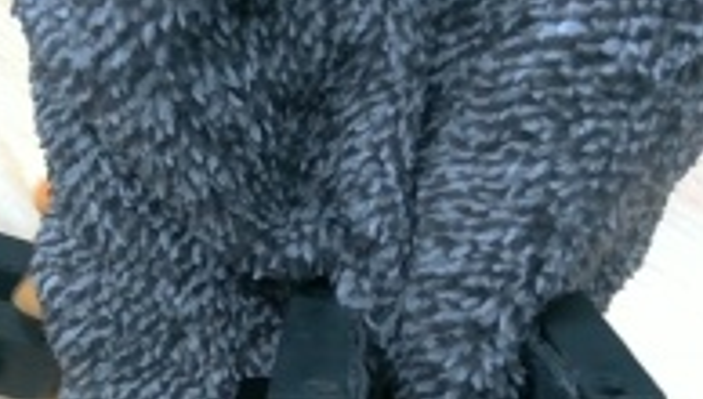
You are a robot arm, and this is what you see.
Operator: the depth at the grey fuzzy cloth located at <411, 103>? No need to be exact. Tell me briefly.
Robot: Looks like 9 cm.
Operator: the depth at the surface at <110, 157>? No need to be exact. Tell me briefly.
Robot: Looks like 9 cm.
Operator: the depth at the surface at <625, 194>? No need to be exact. Tell me briefly.
Robot: Looks like 8 cm.
Operator: the depth at the surface at <592, 107>? No need to be exact. Tell me briefly.
Robot: Looks like 8 cm.
Operator: the depth at the surface at <182, 157>? No need to be exact. Tell me briefly.
Robot: Looks like 8 cm.
